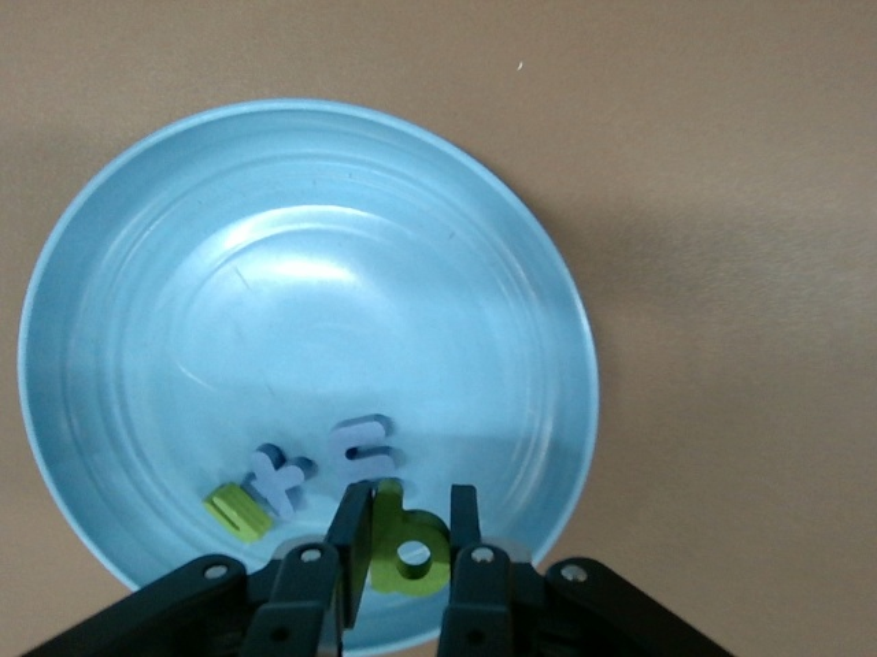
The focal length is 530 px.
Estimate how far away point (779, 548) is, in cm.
21.5
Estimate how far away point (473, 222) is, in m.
0.181
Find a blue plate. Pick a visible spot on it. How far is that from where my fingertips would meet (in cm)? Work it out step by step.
Where the fingertips would meet: at (409, 534), depth ≈ 16.4 cm
Blue plate: at (281, 270), depth ≈ 19.4 cm
Forward = object depth - fingertip depth = 19.4 - 16.4 = 3.0 cm
Right of the fingertips ≈ -4.9 cm
Down from the fingertips ≈ -8.6 cm
Total distance = sqrt(forward^2 + right^2 + down^2) = sqrt(3.0^2 + (-4.9)^2 + (-8.6)^2) = 10.3 cm
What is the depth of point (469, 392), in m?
0.201
